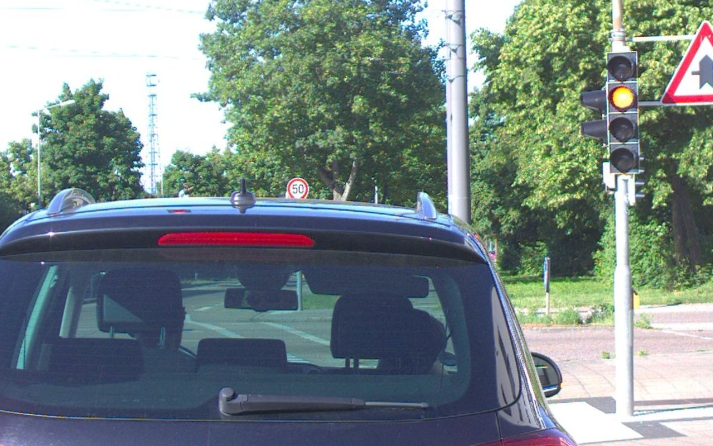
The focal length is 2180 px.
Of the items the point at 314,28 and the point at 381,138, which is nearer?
the point at 314,28

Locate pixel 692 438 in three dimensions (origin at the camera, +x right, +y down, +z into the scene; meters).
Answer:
(2.67, 1.70, 17.29)

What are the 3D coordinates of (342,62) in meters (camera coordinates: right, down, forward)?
(-0.42, -4.82, 66.14)

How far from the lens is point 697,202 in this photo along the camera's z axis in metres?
51.7

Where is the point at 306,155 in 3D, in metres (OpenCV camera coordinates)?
(-1.66, -2.23, 72.61)

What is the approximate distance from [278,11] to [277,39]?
1730 millimetres

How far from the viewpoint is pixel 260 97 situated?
221ft

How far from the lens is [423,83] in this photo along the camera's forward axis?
2722 inches

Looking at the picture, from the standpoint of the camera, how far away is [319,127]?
67.6m

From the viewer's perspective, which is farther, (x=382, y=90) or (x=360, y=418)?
(x=382, y=90)

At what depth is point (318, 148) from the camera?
226 feet

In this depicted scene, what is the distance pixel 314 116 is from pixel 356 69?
2249 mm

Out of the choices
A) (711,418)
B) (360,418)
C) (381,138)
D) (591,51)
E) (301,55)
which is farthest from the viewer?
(381,138)

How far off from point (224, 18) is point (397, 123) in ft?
21.8

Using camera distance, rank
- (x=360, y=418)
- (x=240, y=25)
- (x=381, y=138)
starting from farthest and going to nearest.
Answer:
(x=381, y=138) > (x=240, y=25) > (x=360, y=418)

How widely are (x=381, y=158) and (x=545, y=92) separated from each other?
1733 centimetres

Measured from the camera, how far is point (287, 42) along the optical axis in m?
66.5

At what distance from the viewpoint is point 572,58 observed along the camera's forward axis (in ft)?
170

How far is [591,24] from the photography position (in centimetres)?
4857

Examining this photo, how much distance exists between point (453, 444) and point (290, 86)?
2489 inches

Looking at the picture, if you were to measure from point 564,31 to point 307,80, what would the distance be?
2110 cm

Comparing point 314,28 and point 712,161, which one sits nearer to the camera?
point 712,161

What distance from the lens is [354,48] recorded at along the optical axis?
6982 cm
